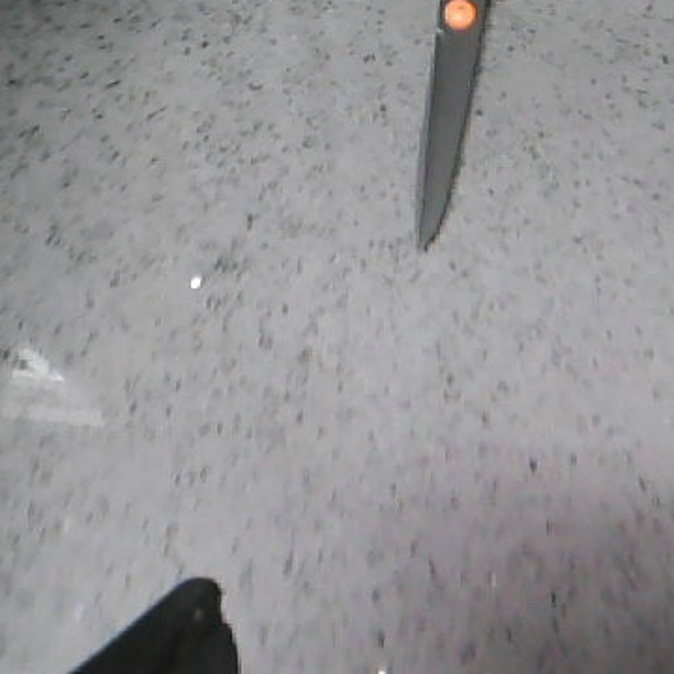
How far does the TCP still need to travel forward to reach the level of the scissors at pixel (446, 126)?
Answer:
Something like 7.9 inches.
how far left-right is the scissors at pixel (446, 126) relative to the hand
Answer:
It's 0.5 inches to the left.
